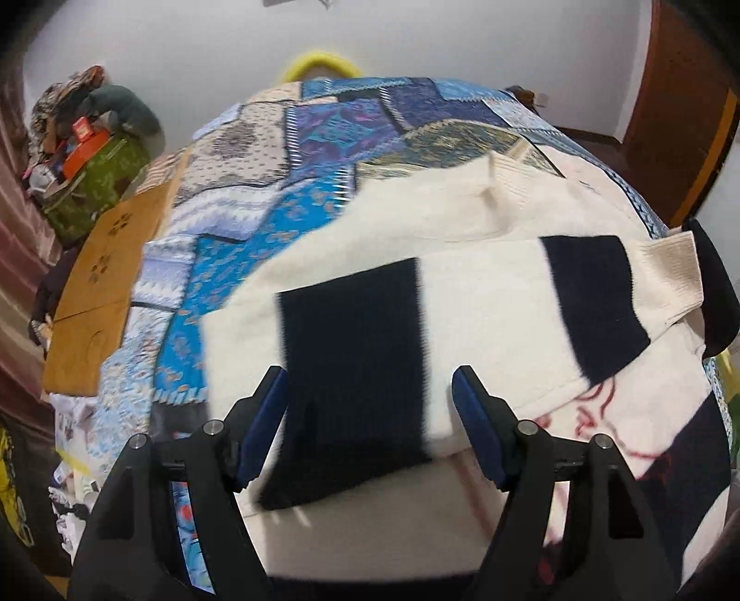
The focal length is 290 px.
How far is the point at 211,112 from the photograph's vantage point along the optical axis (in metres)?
1.029

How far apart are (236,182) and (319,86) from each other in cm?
35.1

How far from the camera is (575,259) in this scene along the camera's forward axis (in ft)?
0.608

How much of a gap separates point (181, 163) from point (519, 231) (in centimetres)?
64.5

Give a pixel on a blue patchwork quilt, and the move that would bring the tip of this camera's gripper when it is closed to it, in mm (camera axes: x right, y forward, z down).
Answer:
(323, 138), offset (-82, 300, -310)

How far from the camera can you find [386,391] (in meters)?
0.152

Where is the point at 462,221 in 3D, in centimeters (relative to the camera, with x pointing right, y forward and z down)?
(7.2, 21.0, -6.0)

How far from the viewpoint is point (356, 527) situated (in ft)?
0.354

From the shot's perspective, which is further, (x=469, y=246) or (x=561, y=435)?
(x=469, y=246)

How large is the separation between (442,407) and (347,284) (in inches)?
4.27

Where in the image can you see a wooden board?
[101, 277]

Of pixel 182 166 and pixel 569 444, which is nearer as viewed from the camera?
pixel 569 444

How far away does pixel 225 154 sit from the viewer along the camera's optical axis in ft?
1.477

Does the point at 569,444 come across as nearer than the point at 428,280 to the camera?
Yes

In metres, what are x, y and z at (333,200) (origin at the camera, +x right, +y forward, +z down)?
(-0.039, 0.278, -0.099)

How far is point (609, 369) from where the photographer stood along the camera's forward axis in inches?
5.30

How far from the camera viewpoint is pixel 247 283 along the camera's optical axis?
0.231 m

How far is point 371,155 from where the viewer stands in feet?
1.208

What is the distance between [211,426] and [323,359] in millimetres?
108
